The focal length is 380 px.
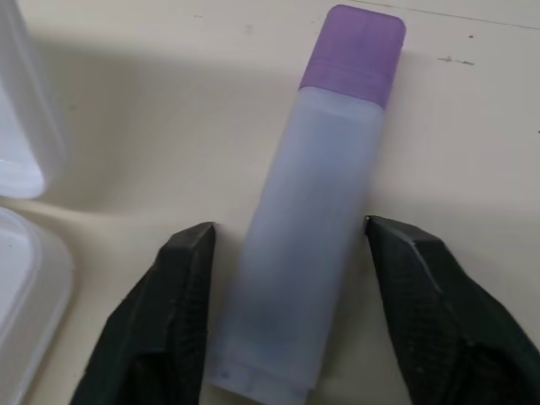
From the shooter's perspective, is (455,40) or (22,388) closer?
(22,388)

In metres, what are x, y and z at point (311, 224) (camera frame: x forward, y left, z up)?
(0.092, -0.010, -0.005)

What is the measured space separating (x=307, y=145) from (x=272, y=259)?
3.1cm

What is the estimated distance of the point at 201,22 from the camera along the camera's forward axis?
14.2 centimetres

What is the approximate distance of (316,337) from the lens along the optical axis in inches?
3.31

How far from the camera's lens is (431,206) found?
108 millimetres

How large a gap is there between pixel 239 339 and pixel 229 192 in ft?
0.140

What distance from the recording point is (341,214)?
0.093 m

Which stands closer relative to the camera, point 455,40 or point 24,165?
point 24,165

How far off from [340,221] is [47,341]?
7.7 cm

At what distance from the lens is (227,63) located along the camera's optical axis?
13.2cm

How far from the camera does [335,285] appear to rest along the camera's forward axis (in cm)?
8.9

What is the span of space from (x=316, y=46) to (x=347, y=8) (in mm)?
16

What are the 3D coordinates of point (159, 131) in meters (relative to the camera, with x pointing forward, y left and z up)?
(0.117, 0.035, 0.022)

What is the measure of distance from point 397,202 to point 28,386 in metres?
0.104

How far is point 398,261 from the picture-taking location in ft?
0.271

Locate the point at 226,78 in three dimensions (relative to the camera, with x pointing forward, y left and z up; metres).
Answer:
(0.129, 0.015, 0.043)

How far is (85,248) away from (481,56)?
145mm

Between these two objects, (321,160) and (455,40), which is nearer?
(321,160)

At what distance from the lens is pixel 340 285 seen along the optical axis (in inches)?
3.55

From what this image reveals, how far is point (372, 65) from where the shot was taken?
0.107m
